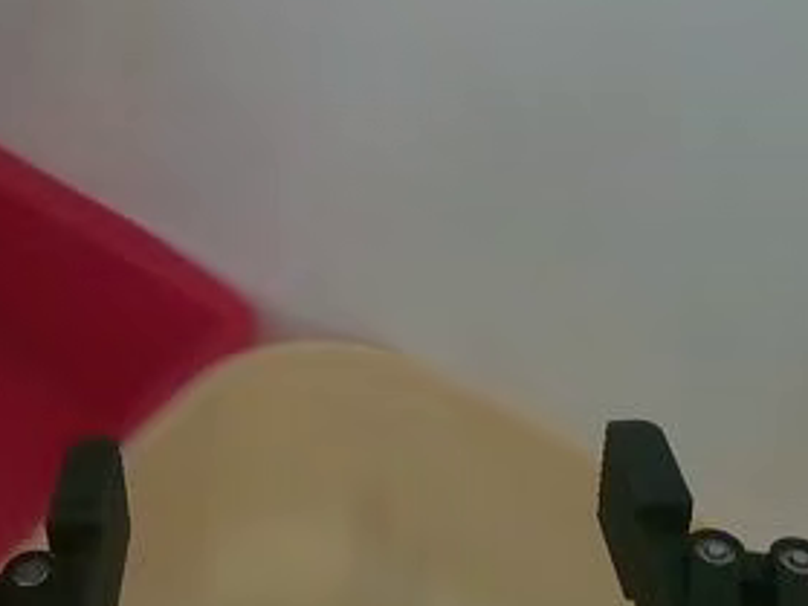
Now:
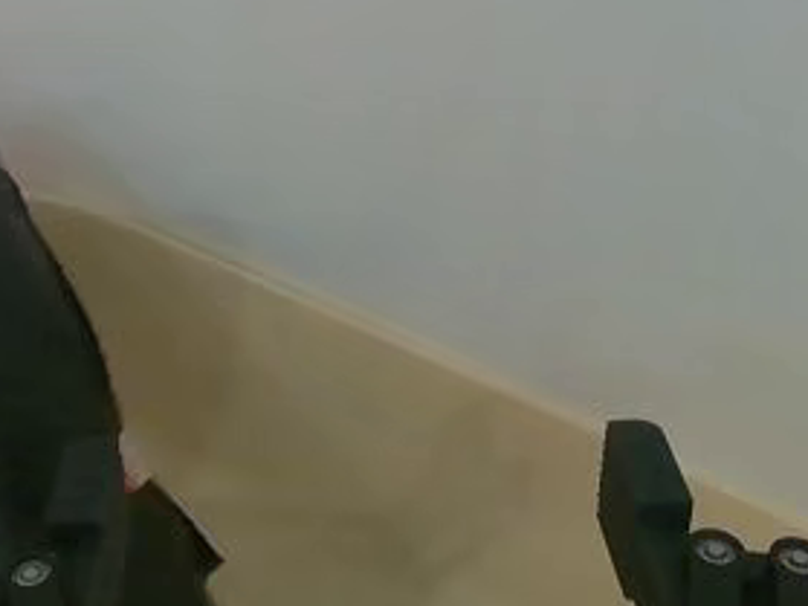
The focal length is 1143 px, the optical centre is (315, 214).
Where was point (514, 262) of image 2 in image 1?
[766, 443]
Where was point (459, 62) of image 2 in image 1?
[743, 281]
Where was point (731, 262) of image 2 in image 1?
out of view
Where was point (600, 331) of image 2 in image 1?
out of view
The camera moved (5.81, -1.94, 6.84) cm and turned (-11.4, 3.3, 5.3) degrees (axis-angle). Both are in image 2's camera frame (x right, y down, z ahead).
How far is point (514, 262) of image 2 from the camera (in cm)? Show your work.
In image 1: (766, 443)
Lens distortion: small
Corrected for the turn = (766, 443) rotated by (11.4, -3.3, -5.3) degrees = (693, 173)
Shift in x = 693 − 514 = 179 px
Pixels from centre = 693 − 315 = 378 px
Depth = (focal length × move right − pixels from centre × move ahead) ÷ shift = (1143 × 5.81 − 378 × 6.84) ÷ 179 = (6640.83 − 2585.52) ÷ 179 = 4055.31 ÷ 179 = 22.7 cm
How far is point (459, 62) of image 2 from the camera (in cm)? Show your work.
In image 1: (743, 281)
Lens distortion: small
Corrected for the turn = (743, 281) rotated by (11.4, -3.3, -5.3) degrees = (668, 17)
Shift in x = 668 − 459 = 209 px
Pixels from centre = 668 − 315 = 353 px
Depth = (focal length × move right − pixels from centre × move ahead) ÷ shift = (1143 × 5.81 − 353 × 6.84) ÷ 209 = (6640.83 − 2414.52) ÷ 209 = 4226.31 ÷ 209 = 20.2 cm
